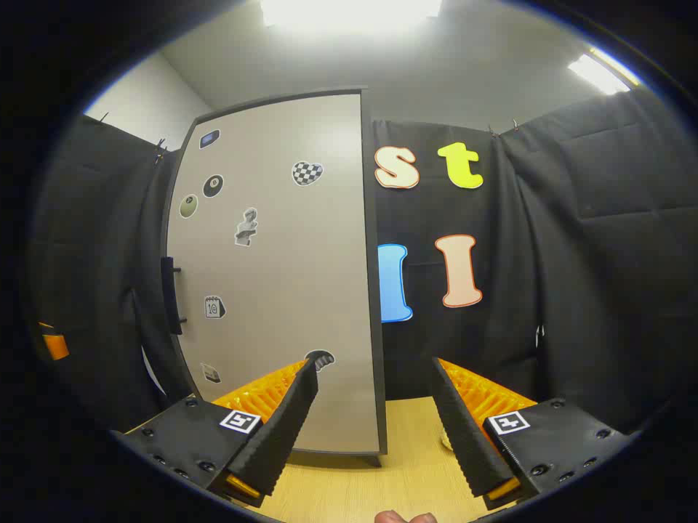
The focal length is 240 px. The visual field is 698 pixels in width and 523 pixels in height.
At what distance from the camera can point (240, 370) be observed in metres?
0.32

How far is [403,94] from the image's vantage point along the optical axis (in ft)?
3.12

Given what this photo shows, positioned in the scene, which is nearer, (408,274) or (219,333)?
(219,333)

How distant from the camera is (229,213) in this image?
1.079 ft

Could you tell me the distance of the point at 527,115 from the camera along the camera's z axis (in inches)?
23.61

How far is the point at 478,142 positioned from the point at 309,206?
40.41 inches

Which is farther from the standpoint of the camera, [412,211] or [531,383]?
[412,211]

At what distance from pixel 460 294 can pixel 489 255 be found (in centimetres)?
22.1

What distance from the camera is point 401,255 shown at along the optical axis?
0.93m

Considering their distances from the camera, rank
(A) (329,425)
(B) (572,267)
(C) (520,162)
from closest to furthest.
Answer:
(A) (329,425) → (B) (572,267) → (C) (520,162)

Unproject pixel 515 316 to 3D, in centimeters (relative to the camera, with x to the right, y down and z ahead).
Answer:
(58.4, 22.0, 65.0)

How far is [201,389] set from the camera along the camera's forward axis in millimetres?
326

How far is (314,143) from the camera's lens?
1.067 feet

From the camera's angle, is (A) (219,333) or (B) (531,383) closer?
(A) (219,333)

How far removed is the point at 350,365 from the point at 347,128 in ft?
1.37

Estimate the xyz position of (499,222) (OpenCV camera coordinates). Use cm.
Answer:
(58.2, -17.8, 76.0)

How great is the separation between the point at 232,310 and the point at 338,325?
0.17 metres

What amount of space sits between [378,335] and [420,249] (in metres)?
0.69

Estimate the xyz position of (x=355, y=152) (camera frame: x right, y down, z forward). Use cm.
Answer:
(0.6, -18.9, 32.0)

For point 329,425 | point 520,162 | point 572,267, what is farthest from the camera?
point 520,162

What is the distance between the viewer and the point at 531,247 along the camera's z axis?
2.044ft

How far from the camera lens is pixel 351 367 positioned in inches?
12.15

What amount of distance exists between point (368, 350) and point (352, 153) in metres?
0.33
